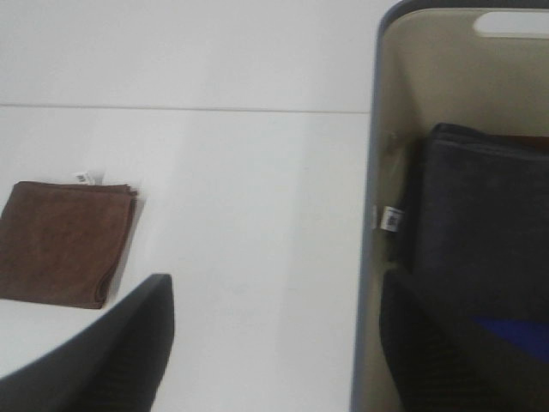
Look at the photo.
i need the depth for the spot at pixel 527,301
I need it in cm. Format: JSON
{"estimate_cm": 39.7}

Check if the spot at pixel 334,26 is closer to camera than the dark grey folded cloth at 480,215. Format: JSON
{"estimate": false}

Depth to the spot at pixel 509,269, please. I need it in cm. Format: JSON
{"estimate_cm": 40.8}

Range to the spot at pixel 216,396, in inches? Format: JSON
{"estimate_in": 17.0}

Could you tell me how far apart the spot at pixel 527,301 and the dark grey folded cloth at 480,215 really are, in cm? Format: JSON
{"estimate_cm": 8.8}

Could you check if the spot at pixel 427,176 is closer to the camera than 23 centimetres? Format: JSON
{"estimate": false}

